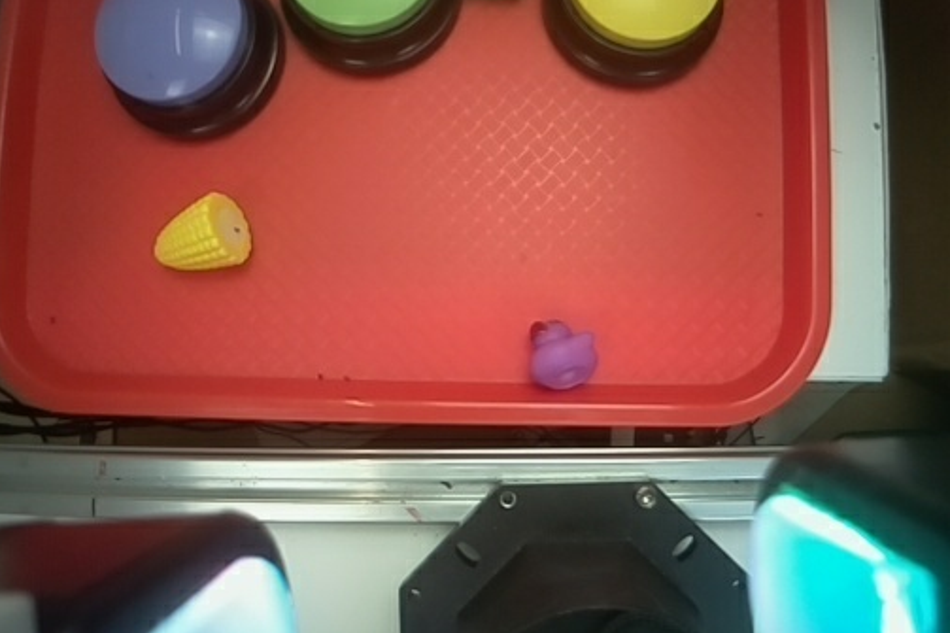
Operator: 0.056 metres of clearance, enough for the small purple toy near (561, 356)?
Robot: Yes.
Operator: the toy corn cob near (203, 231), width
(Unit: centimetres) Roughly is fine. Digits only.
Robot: 4
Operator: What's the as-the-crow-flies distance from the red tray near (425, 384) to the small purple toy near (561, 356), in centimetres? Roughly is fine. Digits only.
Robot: 7
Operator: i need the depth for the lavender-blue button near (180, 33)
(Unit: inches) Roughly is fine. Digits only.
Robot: 10
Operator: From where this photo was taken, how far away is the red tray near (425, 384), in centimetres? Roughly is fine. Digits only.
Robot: 29
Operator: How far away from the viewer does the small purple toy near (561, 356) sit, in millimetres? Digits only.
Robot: 271
